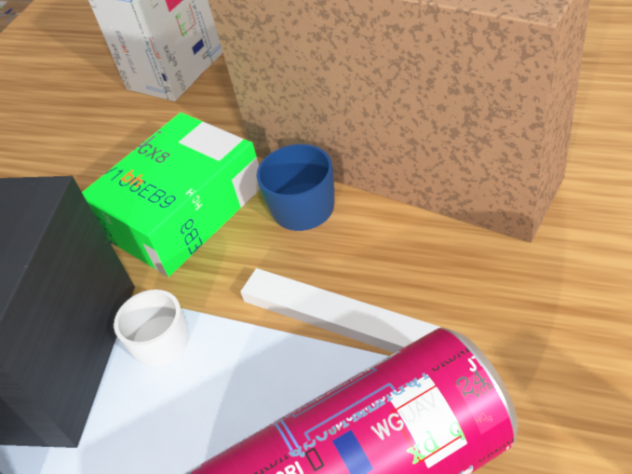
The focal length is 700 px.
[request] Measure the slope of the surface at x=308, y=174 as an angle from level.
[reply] roughly 83°
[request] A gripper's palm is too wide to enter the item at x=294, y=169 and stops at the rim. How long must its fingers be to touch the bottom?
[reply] roughly 2.7 centimeters
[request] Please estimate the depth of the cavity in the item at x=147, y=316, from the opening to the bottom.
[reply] roughly 1.8 centimeters
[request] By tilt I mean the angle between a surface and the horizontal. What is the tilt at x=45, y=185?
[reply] roughly 0°
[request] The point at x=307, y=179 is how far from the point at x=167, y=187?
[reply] roughly 8.1 centimeters
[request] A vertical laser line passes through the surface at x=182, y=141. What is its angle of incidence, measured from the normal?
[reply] roughly 0°
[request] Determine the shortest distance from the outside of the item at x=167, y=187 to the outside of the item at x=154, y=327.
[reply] roughly 2.5 centimeters
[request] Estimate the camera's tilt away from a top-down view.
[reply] roughly 42°
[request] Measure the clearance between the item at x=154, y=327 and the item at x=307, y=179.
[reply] roughly 7.2 centimeters
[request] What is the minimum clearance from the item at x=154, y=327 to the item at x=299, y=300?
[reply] roughly 3.0 centimeters
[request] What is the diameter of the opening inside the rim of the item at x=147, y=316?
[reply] roughly 2.8 centimeters
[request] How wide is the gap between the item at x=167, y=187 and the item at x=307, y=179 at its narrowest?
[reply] roughly 1.1 centimeters
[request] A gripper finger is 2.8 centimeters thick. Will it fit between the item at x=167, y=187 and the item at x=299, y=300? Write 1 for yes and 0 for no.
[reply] 1
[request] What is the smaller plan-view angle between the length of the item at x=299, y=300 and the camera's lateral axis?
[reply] roughly 27°
